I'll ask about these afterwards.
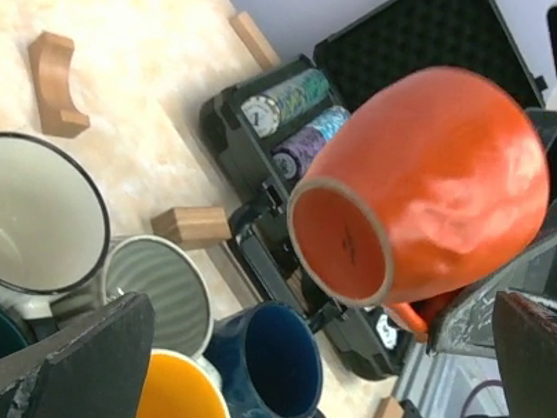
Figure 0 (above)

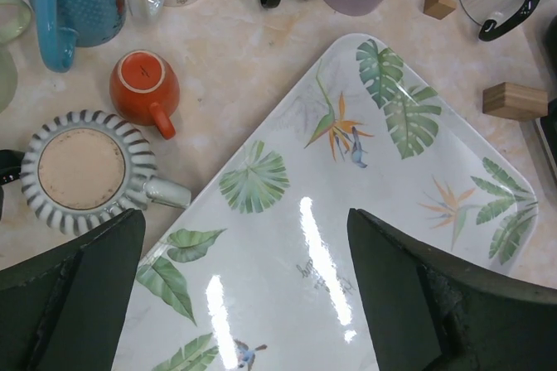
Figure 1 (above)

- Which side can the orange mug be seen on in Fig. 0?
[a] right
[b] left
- a
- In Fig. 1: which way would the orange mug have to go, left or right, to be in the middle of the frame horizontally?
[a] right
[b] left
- a
